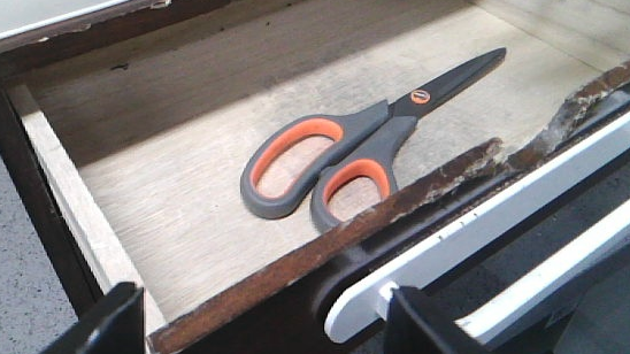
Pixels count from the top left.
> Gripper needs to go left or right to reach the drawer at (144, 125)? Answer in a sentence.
From the hand's current position, the drawer is to the left.
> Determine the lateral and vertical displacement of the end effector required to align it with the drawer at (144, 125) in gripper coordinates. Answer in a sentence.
The in-plane displacement from the gripper axis to the drawer at (144, 125) amounts to 6.5 cm left and 2.0 cm down.
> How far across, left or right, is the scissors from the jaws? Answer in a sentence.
Taken left-right from the claw, the scissors are located 5.9 cm right.
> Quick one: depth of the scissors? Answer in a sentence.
Relative to the camera, the scissors sit at a depth of 31.5 cm.
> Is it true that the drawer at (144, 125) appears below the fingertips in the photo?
No.
